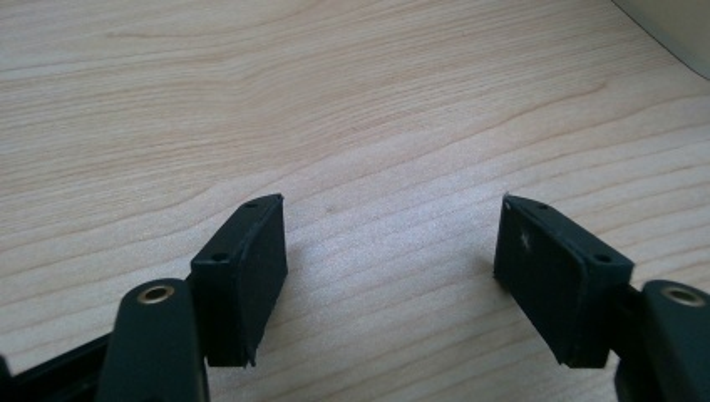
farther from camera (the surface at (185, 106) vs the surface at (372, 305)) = The surface at (185, 106).
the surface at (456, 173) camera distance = 0.155 m.
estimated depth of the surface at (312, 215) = 0.146 m.
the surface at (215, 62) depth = 0.181 m.
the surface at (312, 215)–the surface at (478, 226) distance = 0.066 m.
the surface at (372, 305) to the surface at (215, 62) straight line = 0.141 m.
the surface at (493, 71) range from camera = 0.180 m.
